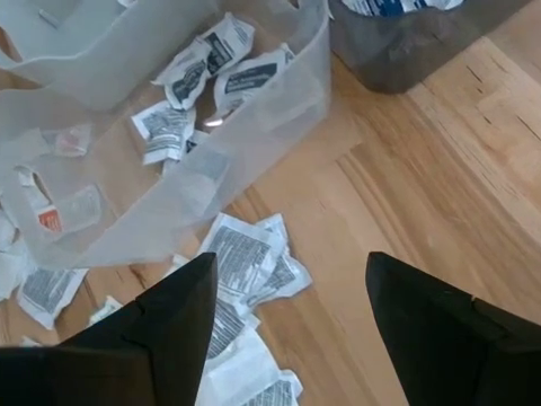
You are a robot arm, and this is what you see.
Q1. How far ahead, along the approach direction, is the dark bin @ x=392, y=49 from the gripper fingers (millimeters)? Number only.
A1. 101

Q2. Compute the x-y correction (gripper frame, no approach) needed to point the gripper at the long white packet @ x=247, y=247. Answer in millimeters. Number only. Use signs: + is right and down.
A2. (-21, 50)

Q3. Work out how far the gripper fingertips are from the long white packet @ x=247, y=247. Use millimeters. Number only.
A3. 120

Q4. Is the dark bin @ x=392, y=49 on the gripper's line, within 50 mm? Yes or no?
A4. No

